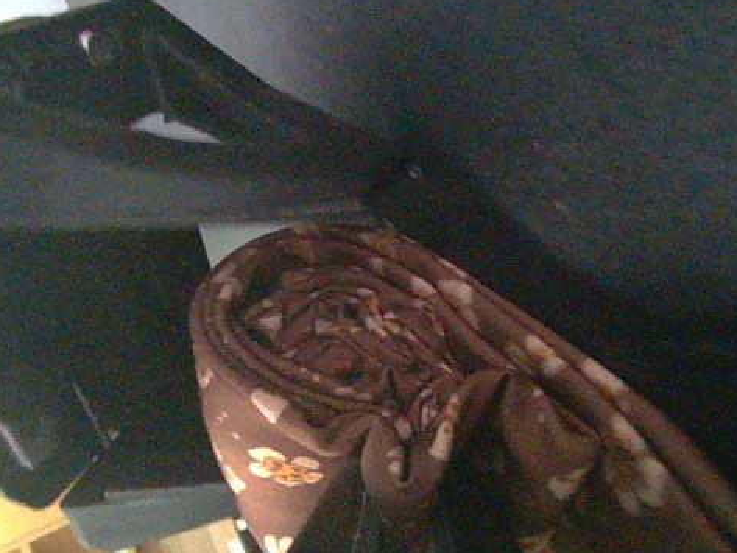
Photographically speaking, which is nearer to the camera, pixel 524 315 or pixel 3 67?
pixel 524 315

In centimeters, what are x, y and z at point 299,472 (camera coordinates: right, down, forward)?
(-1.0, 2.9, 8.9)

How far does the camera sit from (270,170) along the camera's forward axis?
0.297 ft

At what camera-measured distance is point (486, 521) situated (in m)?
0.07

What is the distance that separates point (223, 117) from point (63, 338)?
0.06 meters

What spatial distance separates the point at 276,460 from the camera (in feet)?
0.30

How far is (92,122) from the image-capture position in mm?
92

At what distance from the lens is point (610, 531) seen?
70mm

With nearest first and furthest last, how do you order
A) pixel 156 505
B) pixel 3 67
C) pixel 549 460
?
pixel 549 460 < pixel 3 67 < pixel 156 505

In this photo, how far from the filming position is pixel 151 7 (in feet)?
0.41

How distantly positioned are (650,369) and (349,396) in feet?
0.13

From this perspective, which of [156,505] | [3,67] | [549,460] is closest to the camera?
[549,460]

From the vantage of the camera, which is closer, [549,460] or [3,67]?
[549,460]

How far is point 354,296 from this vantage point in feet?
0.32

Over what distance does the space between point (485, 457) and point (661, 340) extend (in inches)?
1.13

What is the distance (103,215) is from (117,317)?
6.2 centimetres

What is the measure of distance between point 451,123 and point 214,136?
55 millimetres

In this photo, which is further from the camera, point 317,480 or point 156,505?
point 156,505

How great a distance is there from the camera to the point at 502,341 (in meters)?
0.08

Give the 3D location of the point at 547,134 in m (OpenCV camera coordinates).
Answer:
(0.020, -0.016, 0.066)

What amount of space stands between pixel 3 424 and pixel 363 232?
0.09 m

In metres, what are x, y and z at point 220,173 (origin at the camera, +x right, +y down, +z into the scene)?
(-0.022, -0.015, 0.090)

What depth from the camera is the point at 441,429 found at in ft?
0.25
